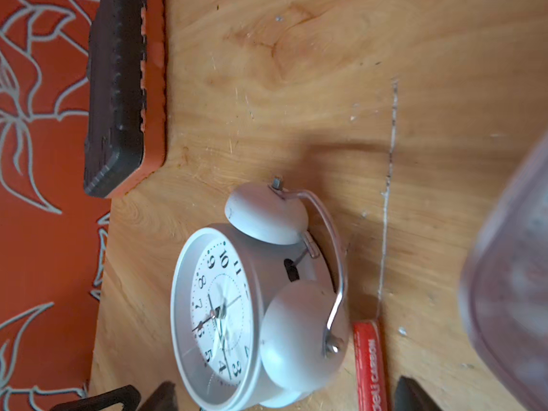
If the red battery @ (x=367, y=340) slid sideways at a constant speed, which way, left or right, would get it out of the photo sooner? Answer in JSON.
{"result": "right"}
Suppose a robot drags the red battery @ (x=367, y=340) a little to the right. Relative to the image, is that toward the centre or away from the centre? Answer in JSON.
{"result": "away from the centre"}
